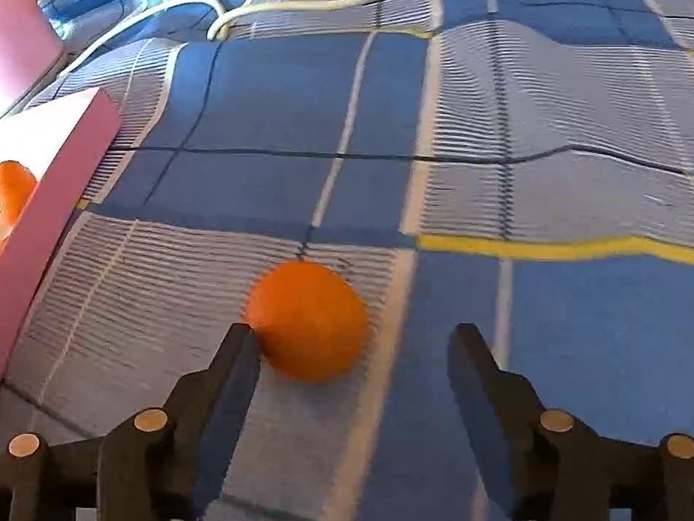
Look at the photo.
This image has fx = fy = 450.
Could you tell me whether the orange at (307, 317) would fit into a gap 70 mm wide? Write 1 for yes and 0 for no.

1

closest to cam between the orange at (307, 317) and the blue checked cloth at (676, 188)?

the orange

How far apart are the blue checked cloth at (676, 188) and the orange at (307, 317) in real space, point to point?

163 mm

